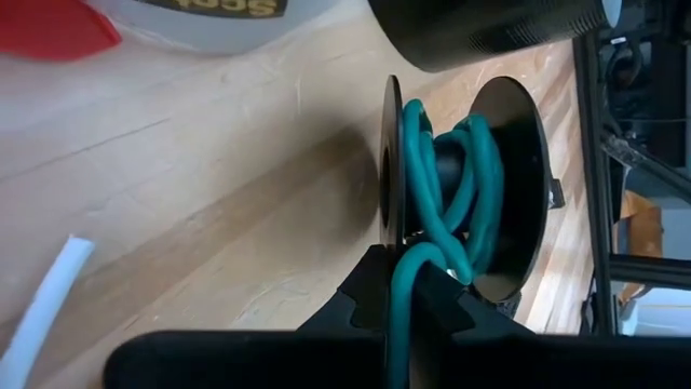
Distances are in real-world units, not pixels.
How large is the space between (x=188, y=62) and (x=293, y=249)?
0.063 metres

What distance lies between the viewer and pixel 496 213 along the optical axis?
4.30 inches

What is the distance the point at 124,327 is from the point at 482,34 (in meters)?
0.158

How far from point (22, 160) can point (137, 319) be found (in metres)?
0.041

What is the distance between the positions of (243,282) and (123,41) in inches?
2.68

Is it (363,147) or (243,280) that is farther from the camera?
(363,147)

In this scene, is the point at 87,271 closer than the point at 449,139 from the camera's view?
Yes

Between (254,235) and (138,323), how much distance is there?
0.037 metres

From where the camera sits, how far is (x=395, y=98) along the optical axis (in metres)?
0.104

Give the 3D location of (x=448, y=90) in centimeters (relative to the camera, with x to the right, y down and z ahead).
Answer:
(5.7, -6.1, 19.9)

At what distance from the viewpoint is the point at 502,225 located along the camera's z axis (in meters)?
0.111

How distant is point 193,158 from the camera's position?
9.1cm

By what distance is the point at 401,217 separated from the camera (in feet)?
0.304

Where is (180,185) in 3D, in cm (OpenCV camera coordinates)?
(-4.3, -0.3, 8.8)

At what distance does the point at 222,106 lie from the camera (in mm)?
97

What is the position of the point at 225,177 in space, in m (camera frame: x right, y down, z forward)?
(-0.035, -0.006, 0.098)

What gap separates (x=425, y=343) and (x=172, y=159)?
0.072 meters

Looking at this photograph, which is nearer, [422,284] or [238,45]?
[422,284]

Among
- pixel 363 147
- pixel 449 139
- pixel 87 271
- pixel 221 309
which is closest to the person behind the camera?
pixel 87 271

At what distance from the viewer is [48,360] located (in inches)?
2.74

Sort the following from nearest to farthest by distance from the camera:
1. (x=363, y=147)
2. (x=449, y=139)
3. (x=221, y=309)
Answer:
(x=221, y=309)
(x=449, y=139)
(x=363, y=147)

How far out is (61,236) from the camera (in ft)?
0.230

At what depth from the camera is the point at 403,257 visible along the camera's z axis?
8.5 cm
